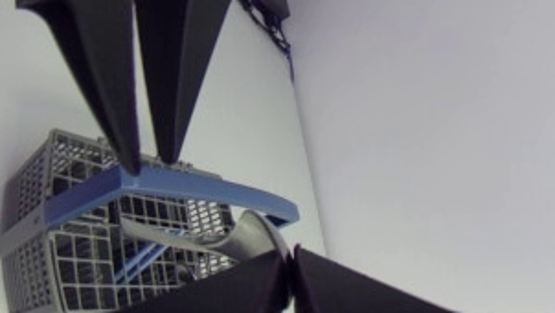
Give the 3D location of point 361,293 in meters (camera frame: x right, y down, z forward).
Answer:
(0.014, 0.023, 0.067)

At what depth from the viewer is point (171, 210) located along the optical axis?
0.39m

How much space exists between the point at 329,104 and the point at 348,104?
0.167ft

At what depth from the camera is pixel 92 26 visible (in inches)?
4.46

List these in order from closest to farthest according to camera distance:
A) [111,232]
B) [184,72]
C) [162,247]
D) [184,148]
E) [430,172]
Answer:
[184,72] → [111,232] → [162,247] → [184,148] → [430,172]

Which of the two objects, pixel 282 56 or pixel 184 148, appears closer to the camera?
pixel 184 148

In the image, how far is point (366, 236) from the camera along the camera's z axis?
0.85 m

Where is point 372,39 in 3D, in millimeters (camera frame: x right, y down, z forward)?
(239, -296, 1012)

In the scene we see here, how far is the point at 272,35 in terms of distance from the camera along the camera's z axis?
43.47 inches

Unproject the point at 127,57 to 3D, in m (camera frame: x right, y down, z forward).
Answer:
(-0.048, -0.031, 0.125)

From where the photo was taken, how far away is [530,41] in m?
0.76

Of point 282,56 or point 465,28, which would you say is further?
point 282,56

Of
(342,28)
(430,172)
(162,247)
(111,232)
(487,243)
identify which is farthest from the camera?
(342,28)

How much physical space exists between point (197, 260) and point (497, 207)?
1.922 feet

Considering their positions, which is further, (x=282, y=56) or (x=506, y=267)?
(x=282, y=56)

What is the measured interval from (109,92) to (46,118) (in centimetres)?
37.4

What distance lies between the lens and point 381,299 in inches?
2.45

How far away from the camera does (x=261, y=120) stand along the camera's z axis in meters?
0.88

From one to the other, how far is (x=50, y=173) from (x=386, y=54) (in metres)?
0.84

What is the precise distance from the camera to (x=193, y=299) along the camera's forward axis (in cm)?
6.2

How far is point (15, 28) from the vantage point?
16.81 inches

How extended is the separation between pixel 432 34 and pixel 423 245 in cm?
49.2

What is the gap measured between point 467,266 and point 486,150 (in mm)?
231
